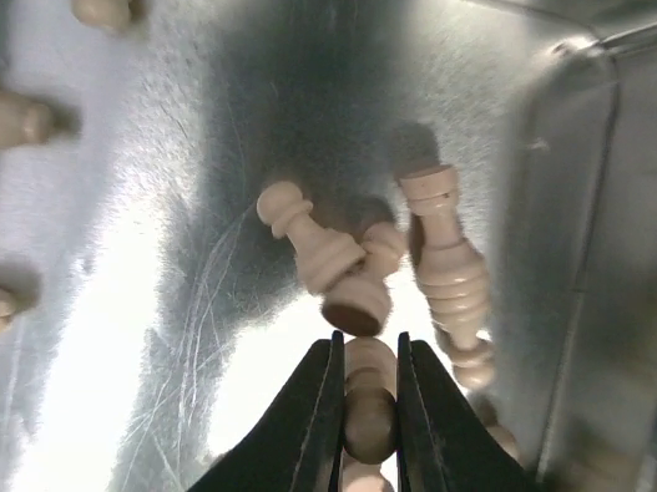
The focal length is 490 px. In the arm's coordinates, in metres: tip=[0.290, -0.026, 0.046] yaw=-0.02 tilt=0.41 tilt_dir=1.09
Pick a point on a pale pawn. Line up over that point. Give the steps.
Pale pawn: pixel (369, 420)
Where the gripper would land: (372, 365)
Error right in the image ≈ -0.003 m
Error up in the image ≈ -0.003 m
Image right, in the arm's axes = (cos(yaw), sin(yaw)) = (cos(-0.02), sin(-0.02)) = (1.000, -0.020)
Image up, in the arm's axes = (-sin(yaw), cos(yaw)) = (0.020, 1.000)
Move = error right * image right + error up * image up = -0.003 * (1.000, -0.020) + (-0.003) * (0.020, 1.000) = (-0.003, -0.003) m
Target = tip + move = (0.290, -0.026) + (-0.003, -0.003) = (0.287, -0.029) m
Distance to move = sqrt((-0.003)^2 + (-0.003)^2) = 0.004 m
Lined up to begin with (within 0.02 m)? 0.004 < 0.02, so yes
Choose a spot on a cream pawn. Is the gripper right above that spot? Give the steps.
Cream pawn: pixel (451, 274)
Where the gripper would land: (372, 365)
Error right in the image ≈ 0.024 m
Error up in the image ≈ 0.011 m
Image right, in the arm's axes = (cos(yaw), sin(yaw)) = (cos(-0.02), sin(-0.02)) = (1.000, -0.020)
Image up, in the arm's axes = (-sin(yaw), cos(yaw)) = (0.020, 1.000)
Move = error right * image right + error up * image up = 0.024 * (1.000, -0.020) + 0.011 * (0.020, 1.000) = (0.024, 0.011) m
Target = tip + move = (0.290, -0.026) + (0.024, 0.011) = (0.314, -0.015) m
Distance to move = sqrt(0.024^2 + 0.011^2) = 0.026 m
Lined up (within 0.02 m)? 0.026 >= 0.02, so no
